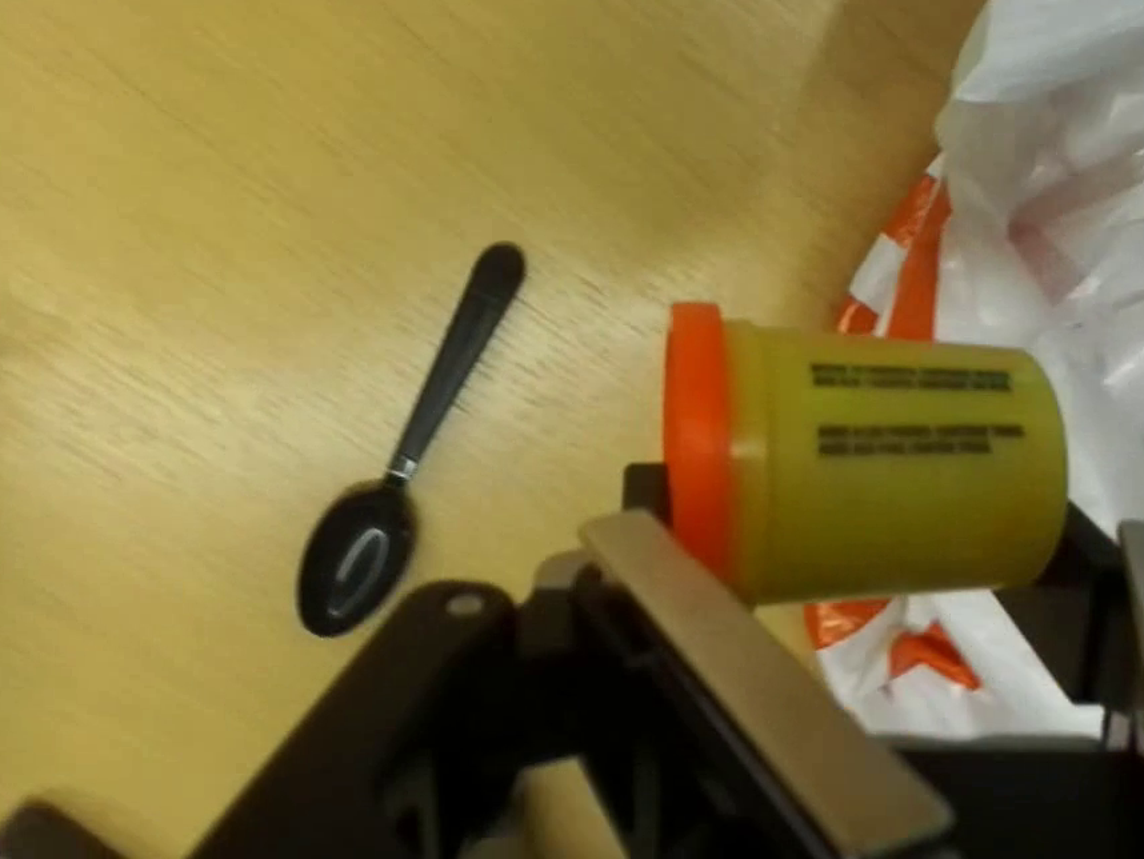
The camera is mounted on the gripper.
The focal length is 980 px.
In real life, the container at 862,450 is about 5.8 cm long.
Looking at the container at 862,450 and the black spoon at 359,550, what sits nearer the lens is the container.
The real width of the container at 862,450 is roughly 3.7 cm.
